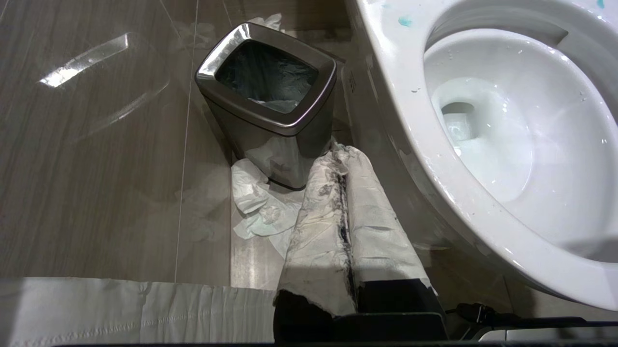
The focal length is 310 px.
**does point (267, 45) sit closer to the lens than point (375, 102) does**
No

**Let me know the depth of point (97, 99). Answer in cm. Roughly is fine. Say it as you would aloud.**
Thirty-one centimetres

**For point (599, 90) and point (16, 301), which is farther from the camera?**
Point (599, 90)

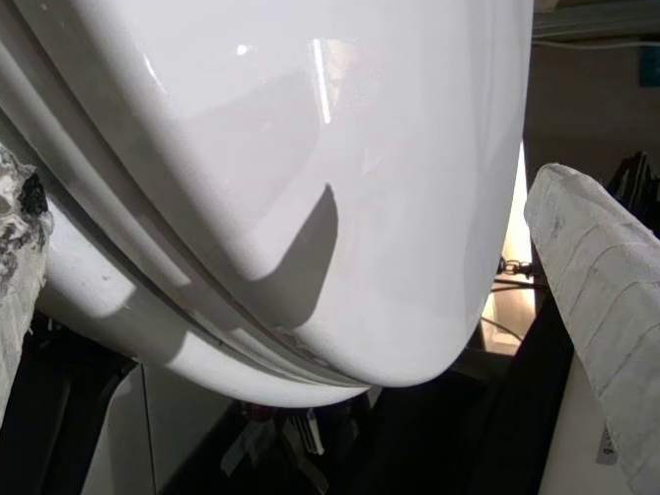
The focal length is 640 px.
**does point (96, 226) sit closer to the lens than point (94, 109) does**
No

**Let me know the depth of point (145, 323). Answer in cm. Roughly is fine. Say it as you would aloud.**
Sixteen centimetres

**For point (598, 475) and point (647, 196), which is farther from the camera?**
Point (647, 196)

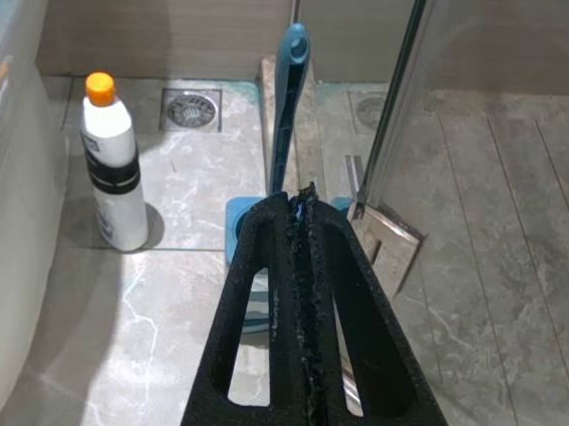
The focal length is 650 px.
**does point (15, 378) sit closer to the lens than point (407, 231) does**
No

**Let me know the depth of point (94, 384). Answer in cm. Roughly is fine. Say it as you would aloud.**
Seventy-five centimetres

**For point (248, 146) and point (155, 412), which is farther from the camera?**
Point (248, 146)

